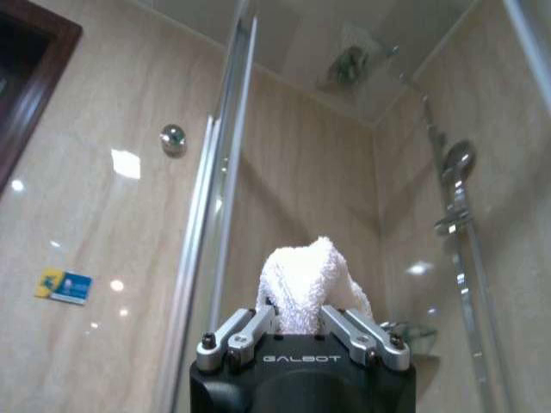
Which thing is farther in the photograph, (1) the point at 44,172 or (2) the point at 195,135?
(2) the point at 195,135

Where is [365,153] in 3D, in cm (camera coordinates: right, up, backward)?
(45.7, 23.4, -147.2)

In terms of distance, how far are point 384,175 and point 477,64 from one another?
49.5cm

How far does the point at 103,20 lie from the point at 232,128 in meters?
0.750

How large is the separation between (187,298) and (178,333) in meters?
0.074

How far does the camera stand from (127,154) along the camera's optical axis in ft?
2.922

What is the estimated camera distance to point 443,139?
1089 mm

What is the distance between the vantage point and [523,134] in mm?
845

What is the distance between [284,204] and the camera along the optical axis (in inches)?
45.19

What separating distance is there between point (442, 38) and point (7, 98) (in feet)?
5.094

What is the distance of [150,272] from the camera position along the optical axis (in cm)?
78.7

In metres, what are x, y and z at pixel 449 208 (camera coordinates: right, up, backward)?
(0.589, 0.011, -0.958)

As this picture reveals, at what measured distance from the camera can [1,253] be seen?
644mm

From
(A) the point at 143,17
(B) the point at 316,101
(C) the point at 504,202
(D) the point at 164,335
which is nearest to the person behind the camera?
(D) the point at 164,335

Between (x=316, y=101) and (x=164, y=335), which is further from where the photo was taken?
(x=316, y=101)

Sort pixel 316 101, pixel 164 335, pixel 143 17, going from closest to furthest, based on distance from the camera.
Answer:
pixel 164 335
pixel 143 17
pixel 316 101

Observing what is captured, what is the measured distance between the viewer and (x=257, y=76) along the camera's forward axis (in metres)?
1.344

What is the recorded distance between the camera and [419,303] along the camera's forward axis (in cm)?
104.2

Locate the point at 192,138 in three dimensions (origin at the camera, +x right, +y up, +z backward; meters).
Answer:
(-0.317, 0.206, -1.029)

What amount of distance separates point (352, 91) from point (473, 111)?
1.823 ft

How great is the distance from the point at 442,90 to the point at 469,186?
0.364 metres

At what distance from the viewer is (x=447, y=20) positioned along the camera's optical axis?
113.8cm
